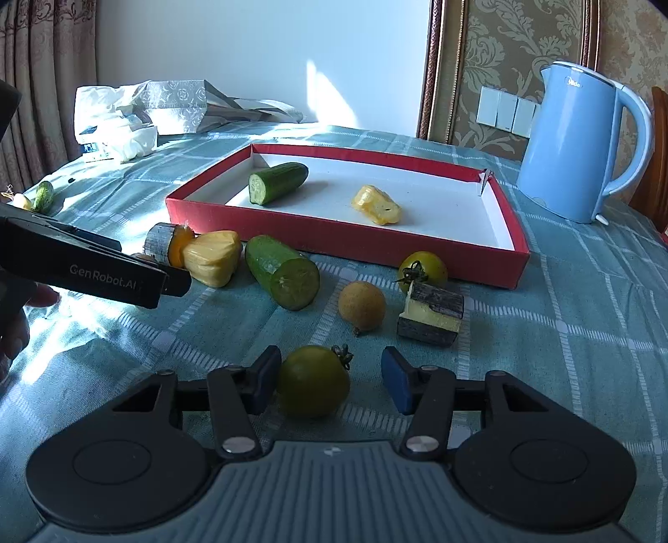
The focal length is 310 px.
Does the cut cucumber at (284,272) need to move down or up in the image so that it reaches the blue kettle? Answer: up
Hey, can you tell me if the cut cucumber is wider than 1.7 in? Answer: No
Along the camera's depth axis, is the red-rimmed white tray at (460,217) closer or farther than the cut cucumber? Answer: farther
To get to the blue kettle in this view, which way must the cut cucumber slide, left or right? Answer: right
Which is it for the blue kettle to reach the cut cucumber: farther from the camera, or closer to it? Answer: closer
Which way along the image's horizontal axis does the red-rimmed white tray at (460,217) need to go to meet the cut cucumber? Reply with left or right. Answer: left
